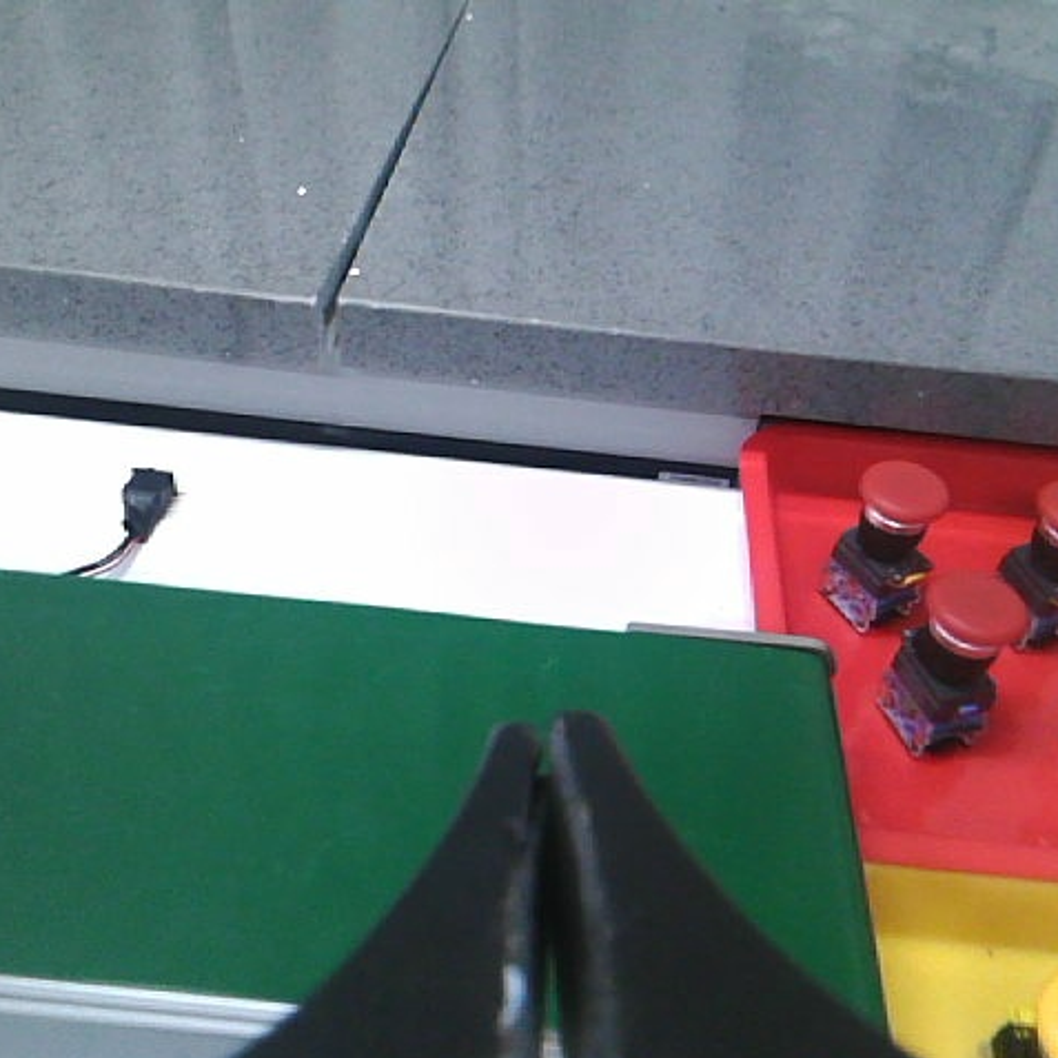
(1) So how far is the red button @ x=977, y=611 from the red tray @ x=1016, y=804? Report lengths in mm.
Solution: About 87 millimeters.
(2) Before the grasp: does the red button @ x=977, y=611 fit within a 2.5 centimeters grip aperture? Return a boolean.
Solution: False
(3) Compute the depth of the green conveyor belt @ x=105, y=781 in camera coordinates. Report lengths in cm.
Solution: About 35.1 centimeters.
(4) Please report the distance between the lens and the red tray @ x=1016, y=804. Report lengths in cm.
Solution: About 44.4 centimeters.
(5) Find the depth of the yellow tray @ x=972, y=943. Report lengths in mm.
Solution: About 397 millimeters.
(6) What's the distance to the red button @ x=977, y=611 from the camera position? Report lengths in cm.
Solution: About 42.1 centimeters.
